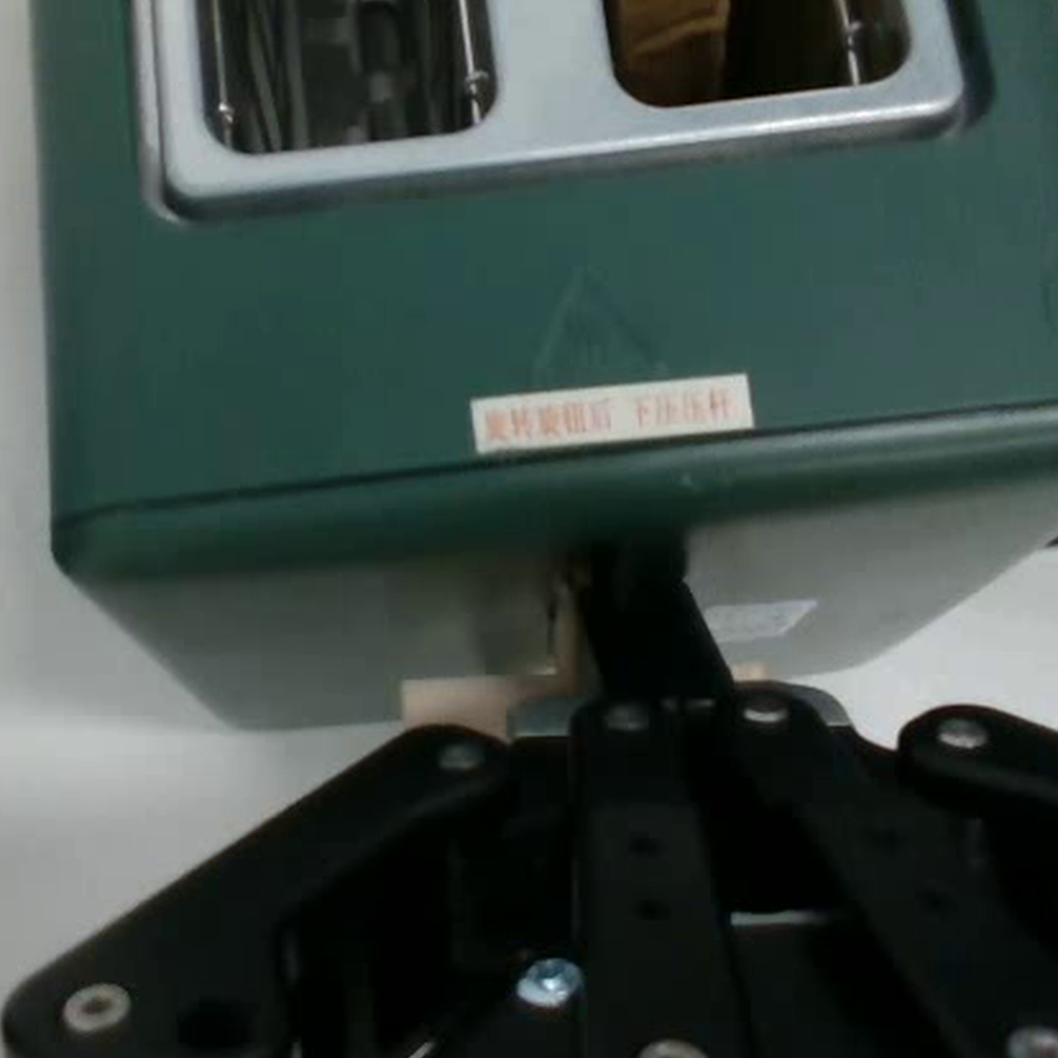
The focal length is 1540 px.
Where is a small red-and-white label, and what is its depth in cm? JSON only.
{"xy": [614, 417], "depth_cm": 15.6}
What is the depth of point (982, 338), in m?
0.16
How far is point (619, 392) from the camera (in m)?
0.16
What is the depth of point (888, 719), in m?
0.30
